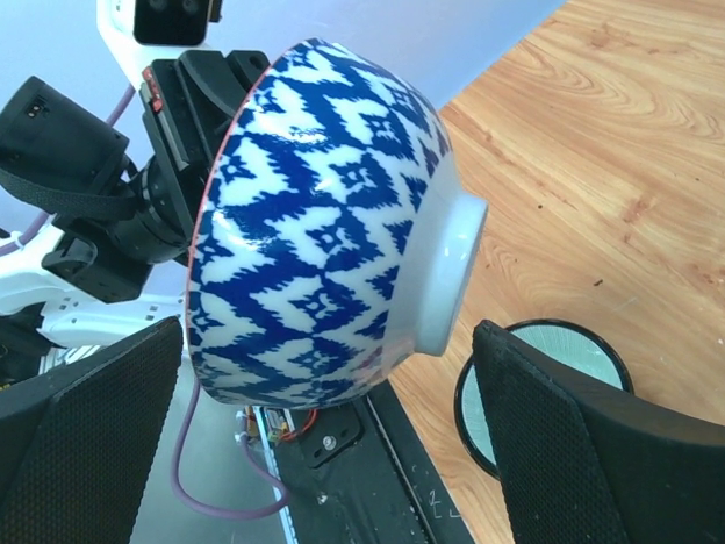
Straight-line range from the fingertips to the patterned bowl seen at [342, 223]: 49 mm.
